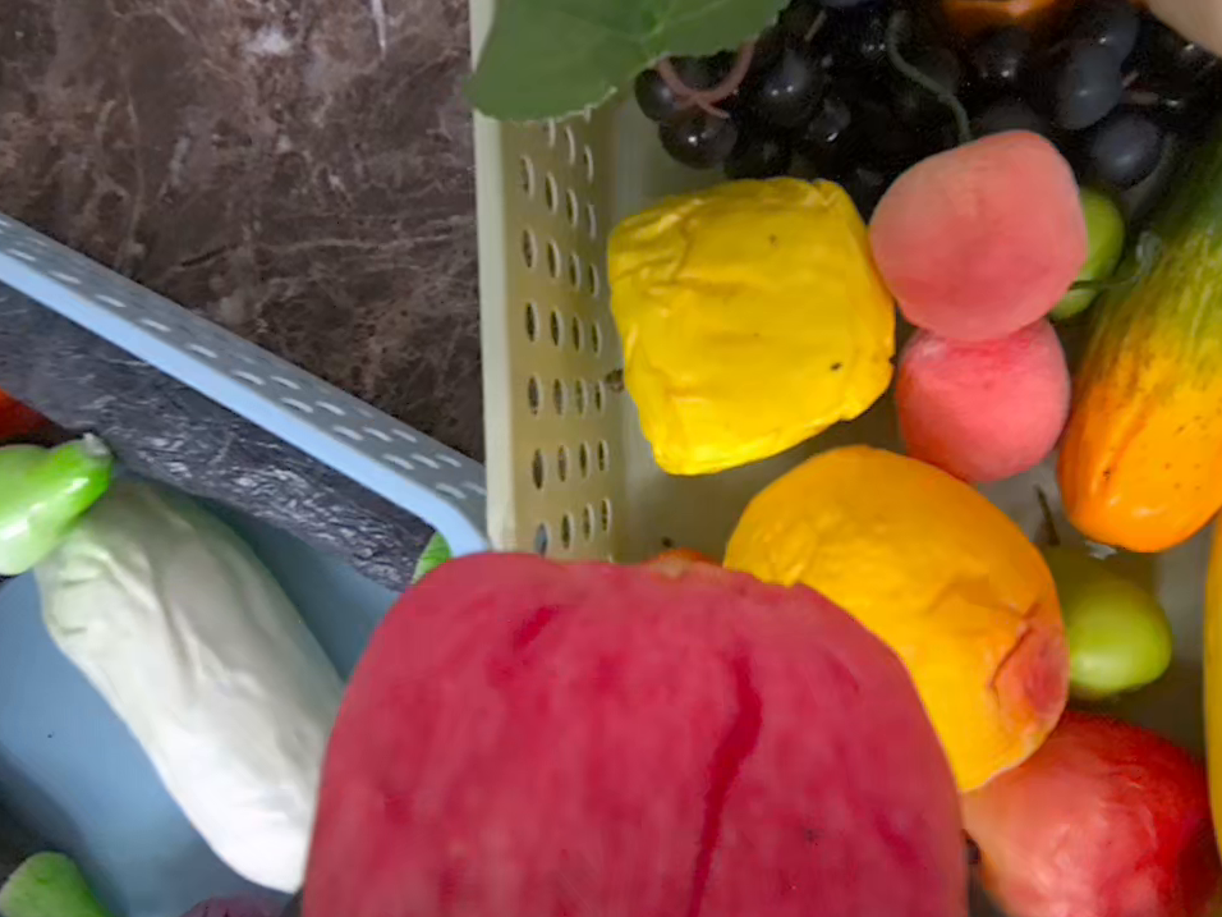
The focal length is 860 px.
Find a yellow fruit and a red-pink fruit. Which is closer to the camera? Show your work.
Yellow fruit: at (874, 528), depth: about 18.3 cm
Red-pink fruit: at (635, 892), depth: about 6.3 cm
Compare the depths: 6.3 < 18.3
Closer to the camera: red-pink fruit
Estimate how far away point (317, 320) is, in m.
0.27
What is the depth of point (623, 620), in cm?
7.4
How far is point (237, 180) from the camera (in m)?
0.28
